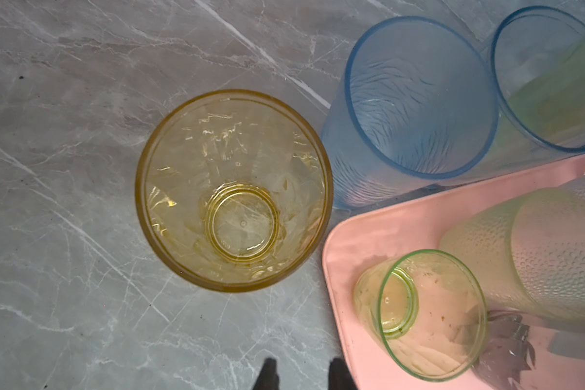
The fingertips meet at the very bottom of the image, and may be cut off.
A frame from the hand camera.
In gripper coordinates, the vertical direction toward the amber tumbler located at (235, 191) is down.
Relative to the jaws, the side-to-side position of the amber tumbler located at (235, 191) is 6.0 cm left.
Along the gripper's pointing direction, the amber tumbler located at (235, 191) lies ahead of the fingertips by 18.3 cm.
